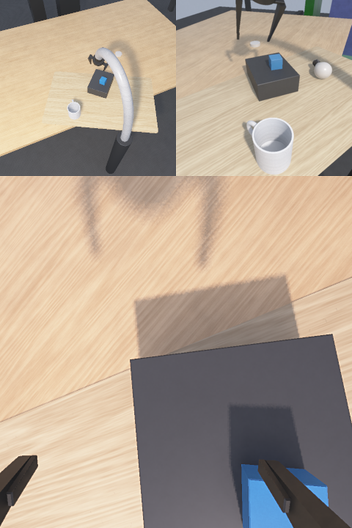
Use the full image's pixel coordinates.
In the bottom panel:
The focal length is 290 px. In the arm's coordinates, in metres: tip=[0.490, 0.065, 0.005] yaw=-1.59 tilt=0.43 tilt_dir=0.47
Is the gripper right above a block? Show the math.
Block: at (263, 502)
Going straight down, the gripper lands at: (173, 436)
Error right in the picture ≈ 0.048 m
Error up in the picture ≈ -0.025 m
Picture right, in the arm's axes = (cos(yaw), sin(yaw)) = (cos(-1.59), sin(-1.59)) = (-0.019, -1.000)
Picture up, in the arm's axes = (-sin(yaw), cos(yaw)) = (1.000, -0.019)
Move = error right · picture right + error up · picture up = 0.048 · (-0.019, -1.000) + (-0.025) · (1.000, -0.019) = (-0.026, -0.048) m
New position = tip + move = (0.490, 0.065) + (-0.026, -0.048) = (0.464, 0.017) m
Distance to move = √((-0.026)² + (-0.048)²) = 0.055 m
Lined up (within 0.02 m)? 0.055 ≥ 0.02, so no
